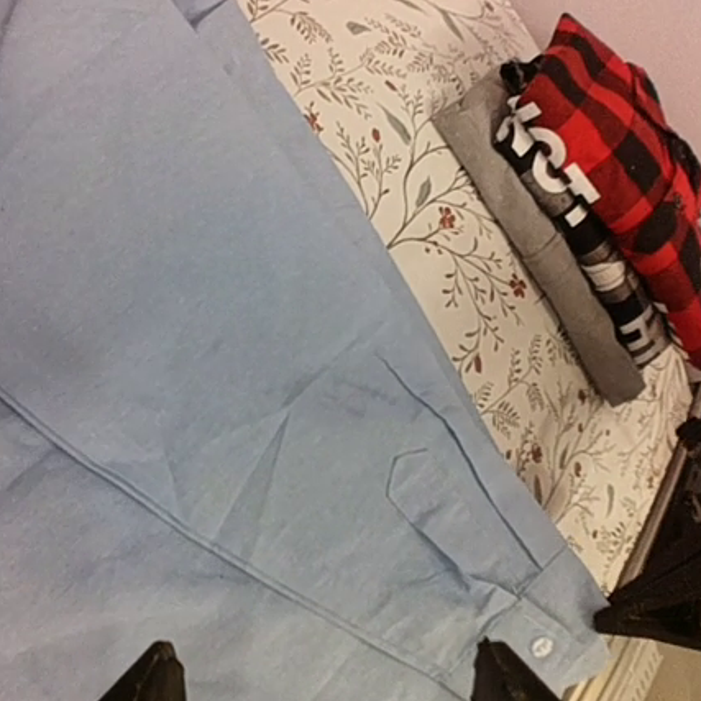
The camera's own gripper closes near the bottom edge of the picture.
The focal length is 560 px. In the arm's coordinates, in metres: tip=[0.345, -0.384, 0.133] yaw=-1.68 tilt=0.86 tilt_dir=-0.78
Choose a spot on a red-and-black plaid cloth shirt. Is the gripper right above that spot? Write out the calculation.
Red-and-black plaid cloth shirt: pixel (600, 100)
Where the gripper would land: (132, 574)
Error right in the image ≈ 0.263 m
Error up in the image ≈ 0.291 m
Image right, in the arm's axes = (cos(yaw), sin(yaw)) = (cos(-1.68), sin(-1.68)) = (-0.109, -0.994)
Image up, in the arm's axes = (-sin(yaw), cos(yaw)) = (0.994, -0.109)
Move = error right × image right + error up × image up = 0.263 × (-0.109, -0.994) + 0.291 × (0.994, -0.109) = (0.261, -0.293) m
Target = tip + move = (0.345, -0.384) + (0.261, -0.293) = (0.606, -0.677) m
Length of the move = √(0.261² + (-0.293)²) = 0.392 m
Lined up (within 0.02 m)? 0.392 ≥ 0.02, so no
